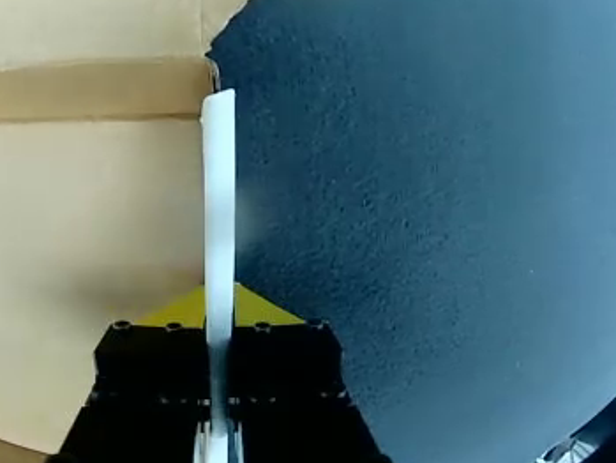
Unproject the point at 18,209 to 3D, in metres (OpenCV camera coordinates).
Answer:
(-0.082, -0.003, 0.084)

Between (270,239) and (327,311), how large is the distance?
32 mm

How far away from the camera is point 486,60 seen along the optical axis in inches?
4.68

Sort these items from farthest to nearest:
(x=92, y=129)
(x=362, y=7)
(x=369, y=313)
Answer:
(x=369, y=313), (x=362, y=7), (x=92, y=129)

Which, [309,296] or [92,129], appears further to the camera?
[309,296]

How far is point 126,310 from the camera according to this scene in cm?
9.9

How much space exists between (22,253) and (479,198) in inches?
6.07

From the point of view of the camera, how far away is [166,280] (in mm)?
99

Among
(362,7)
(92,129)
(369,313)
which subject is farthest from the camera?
(369,313)

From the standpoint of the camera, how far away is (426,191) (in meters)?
0.12

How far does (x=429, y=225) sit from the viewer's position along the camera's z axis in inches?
4.90

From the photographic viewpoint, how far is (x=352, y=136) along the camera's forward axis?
0.364 ft

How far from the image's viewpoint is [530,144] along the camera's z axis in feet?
0.43

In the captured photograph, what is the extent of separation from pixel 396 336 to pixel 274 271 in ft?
0.18

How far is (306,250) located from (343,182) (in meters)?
0.02

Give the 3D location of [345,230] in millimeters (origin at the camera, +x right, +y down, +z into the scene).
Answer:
(12, 0, 117)

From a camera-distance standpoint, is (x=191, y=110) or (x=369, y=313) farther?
(x=369, y=313)

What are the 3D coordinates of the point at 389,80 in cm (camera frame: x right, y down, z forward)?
(2.8, -4.6, 11.0)

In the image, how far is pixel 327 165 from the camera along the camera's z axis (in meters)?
0.11

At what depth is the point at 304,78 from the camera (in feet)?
0.34

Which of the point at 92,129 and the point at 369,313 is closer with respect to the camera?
the point at 92,129

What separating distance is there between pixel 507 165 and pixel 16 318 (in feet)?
0.60

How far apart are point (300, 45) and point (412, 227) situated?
6.9 centimetres
